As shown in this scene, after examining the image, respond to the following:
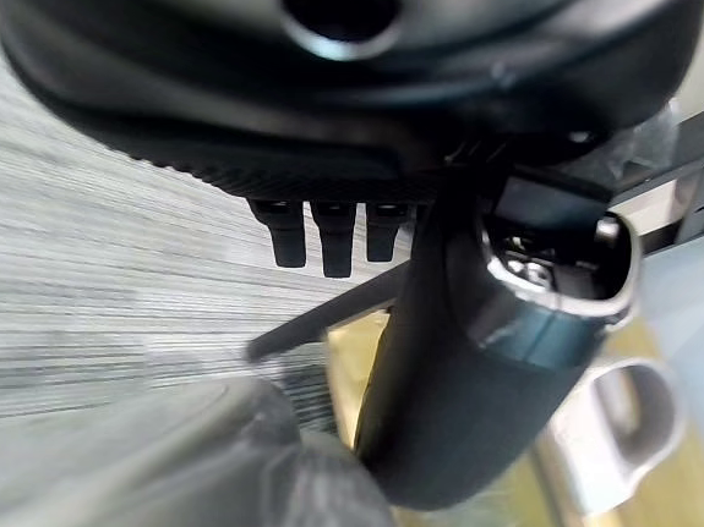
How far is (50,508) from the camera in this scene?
0.402 feet

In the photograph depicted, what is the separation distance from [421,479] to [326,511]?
30mm

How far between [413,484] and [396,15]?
0.090 metres

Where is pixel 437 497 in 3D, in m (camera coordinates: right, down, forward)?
(0.020, 0.054, 0.084)

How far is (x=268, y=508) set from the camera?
10.4 cm

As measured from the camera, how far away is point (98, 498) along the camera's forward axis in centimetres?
13.5

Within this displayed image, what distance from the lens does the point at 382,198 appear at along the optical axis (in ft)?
0.276

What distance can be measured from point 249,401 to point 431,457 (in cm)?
12.9

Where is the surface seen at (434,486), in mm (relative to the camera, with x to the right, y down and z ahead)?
(18, 50, 81)

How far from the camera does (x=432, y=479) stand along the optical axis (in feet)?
0.263

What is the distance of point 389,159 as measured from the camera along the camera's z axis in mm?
61

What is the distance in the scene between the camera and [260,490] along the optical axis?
113mm

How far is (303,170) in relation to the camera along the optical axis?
0.225ft

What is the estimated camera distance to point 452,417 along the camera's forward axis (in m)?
0.067

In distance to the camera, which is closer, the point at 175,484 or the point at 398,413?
the point at 398,413

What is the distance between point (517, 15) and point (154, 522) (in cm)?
15.3

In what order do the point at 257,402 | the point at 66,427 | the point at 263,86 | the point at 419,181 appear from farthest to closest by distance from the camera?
the point at 66,427 > the point at 257,402 > the point at 419,181 > the point at 263,86

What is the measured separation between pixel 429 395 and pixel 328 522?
0.167ft

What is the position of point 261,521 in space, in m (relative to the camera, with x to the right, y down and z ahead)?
(-0.024, 0.070, 0.101)

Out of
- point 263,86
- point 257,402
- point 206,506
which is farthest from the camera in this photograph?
point 257,402

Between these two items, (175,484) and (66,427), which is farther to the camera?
(66,427)

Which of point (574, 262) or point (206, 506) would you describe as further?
point (206, 506)

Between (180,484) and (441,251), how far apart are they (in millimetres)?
133
